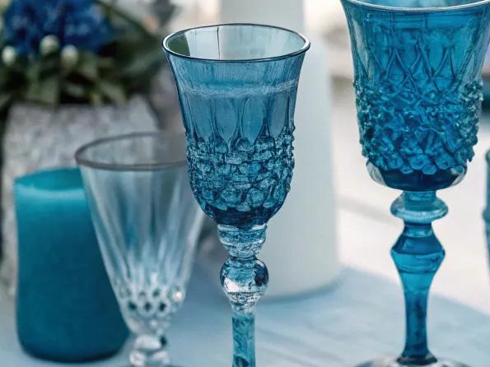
Looking at this photo, what's the depth of the tall blue wine glass at 416,137? Roughly is fine. Don't use digits. -> one thousand one hundred thirteen millimetres
Depth to the turquoise pillar candle at 61,272, please. Roughly is fine. Don't use digits. -> one thousand one hundred eighty-two millimetres
What's the camera depth reading for point 371,319? Roughly is fine. Don't use digits. -> one thousand two hundred forty-seven millimetres
In three-dimensional space, how far apart are the tall blue wine glass at 416,137 and point 431,197? Roughly is fine. Don't use digits. -> thirty-four millimetres
